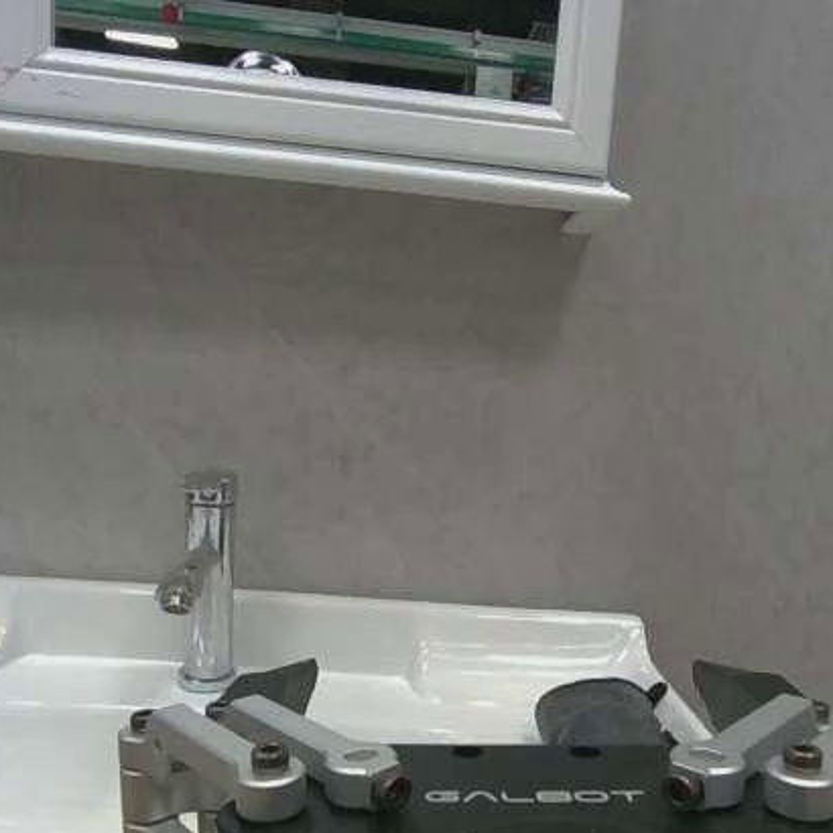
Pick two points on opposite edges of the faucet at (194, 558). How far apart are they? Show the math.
Actual size ≈ 19.4 cm
Edges: (192, 689), (197, 472)
Apparent size = sqrt((197 - 192)^2 + (689 - 472)^2) = 217 px
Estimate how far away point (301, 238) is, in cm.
73.2
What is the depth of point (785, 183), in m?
0.765
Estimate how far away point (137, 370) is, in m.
0.734
